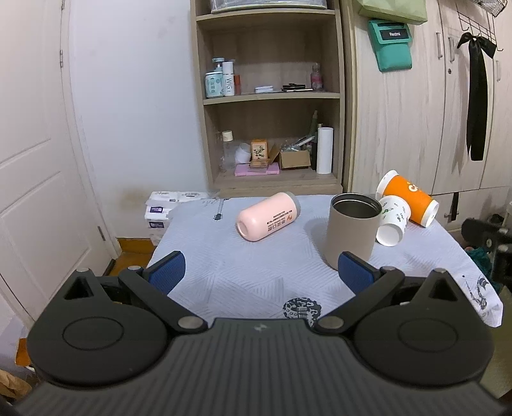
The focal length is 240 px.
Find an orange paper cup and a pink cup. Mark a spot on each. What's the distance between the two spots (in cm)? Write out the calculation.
Orange paper cup: pixel (407, 197), depth ≈ 42.6 cm
Pink cup: pixel (268, 216), depth ≈ 41.1 cm
Offset in the image plane ≈ 29.2 cm
Depth offset = 42.6 - 41.1 = 1.5 cm
Total distance = √(offset in the image plane² + depth offset²) = √(29.2² + 1.5²) = 29.2 cm
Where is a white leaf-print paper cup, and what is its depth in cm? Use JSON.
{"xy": [392, 220], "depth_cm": 36.4}
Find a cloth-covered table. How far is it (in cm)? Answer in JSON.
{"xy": [243, 275], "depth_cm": 35.2}
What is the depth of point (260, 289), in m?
0.324
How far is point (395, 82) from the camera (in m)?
0.621
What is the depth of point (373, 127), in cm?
69.9
